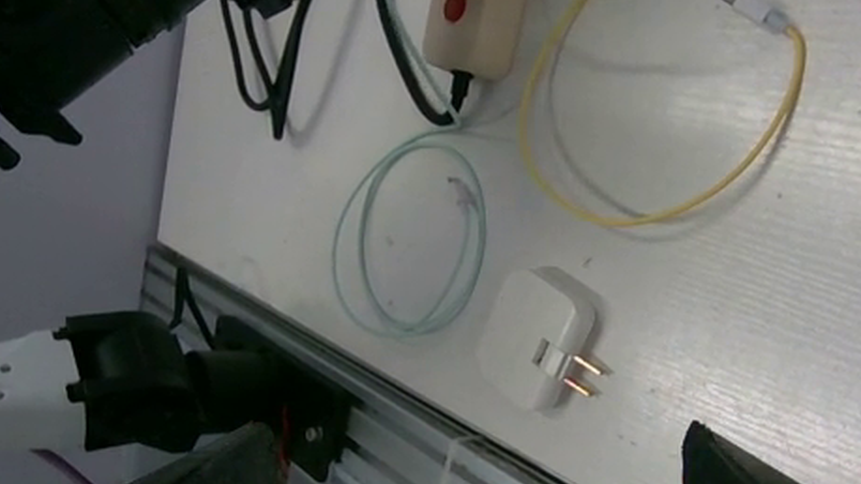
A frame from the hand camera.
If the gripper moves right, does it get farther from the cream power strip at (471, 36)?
Yep
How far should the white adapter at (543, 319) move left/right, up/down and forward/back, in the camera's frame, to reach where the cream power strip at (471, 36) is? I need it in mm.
left by 37 / up by 151 / forward by 18
